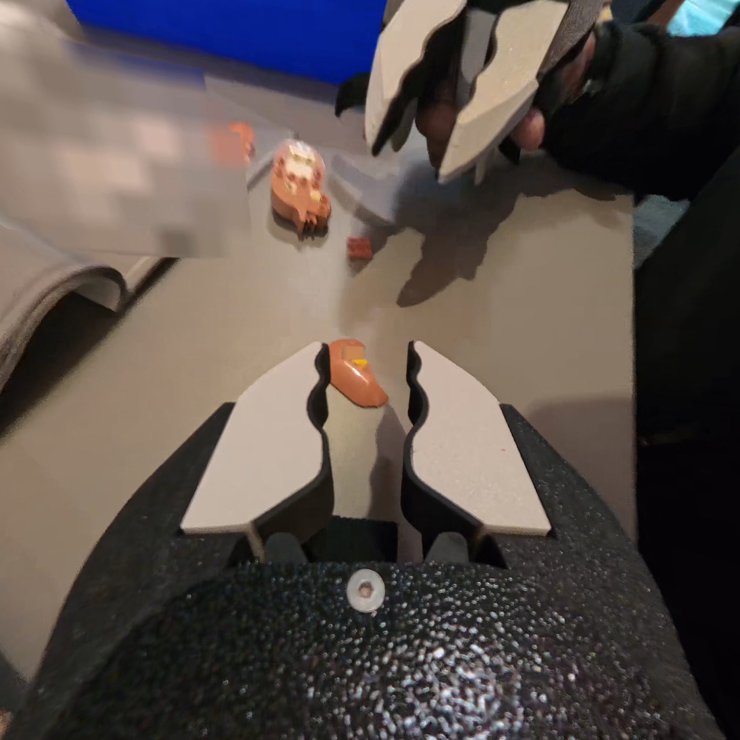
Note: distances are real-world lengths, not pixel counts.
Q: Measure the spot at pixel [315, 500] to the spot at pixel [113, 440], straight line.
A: around 134 millimetres
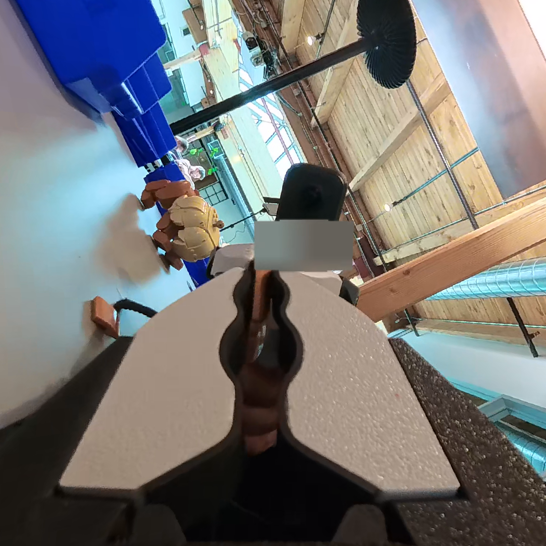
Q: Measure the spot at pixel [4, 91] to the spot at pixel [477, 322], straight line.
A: around 5472 millimetres
